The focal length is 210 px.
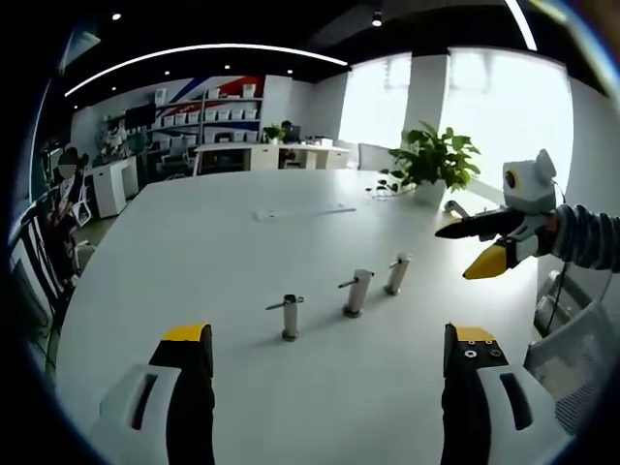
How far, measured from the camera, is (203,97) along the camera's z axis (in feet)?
10.80

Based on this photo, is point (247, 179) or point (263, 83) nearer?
point (247, 179)

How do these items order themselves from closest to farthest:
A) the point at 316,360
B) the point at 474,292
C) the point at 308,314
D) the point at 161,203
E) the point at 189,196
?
1. the point at 316,360
2. the point at 308,314
3. the point at 474,292
4. the point at 161,203
5. the point at 189,196

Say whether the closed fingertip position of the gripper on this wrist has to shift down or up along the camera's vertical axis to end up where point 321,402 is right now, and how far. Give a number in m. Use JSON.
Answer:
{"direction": "down", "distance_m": 0.098}

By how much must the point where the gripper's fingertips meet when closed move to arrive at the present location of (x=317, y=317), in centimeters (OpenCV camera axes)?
(-1.1, 4.3, 13.0)

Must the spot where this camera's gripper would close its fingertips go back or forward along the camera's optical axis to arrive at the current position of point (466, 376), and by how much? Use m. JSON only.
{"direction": "back", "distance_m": 0.065}

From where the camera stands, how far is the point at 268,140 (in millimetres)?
2976

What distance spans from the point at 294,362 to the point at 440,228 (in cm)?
58.9

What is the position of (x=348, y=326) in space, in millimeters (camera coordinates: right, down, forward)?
(31, 112, 237)

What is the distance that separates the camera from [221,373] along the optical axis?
6.11 inches

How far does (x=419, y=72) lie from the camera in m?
2.00

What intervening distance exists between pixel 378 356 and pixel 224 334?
0.18 m

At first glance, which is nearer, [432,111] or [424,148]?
[424,148]

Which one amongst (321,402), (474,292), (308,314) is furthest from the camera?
(474,292)

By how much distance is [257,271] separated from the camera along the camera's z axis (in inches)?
12.20

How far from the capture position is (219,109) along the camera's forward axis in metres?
3.69

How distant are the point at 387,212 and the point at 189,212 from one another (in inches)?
23.05

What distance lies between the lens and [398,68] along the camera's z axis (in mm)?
2445

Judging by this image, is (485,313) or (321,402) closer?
(321,402)

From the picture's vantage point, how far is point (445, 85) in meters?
1.78

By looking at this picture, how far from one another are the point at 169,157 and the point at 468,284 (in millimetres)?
4760

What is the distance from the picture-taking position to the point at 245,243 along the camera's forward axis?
0.38 m

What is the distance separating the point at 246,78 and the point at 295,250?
5.53 meters

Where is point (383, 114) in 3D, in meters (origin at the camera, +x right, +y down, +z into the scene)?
(1.042, -2.118, 3.015)

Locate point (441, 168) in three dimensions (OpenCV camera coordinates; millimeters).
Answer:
(465, -270, 682)

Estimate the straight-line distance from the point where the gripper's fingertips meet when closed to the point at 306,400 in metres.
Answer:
0.10

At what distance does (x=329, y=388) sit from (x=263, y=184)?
28.46 inches
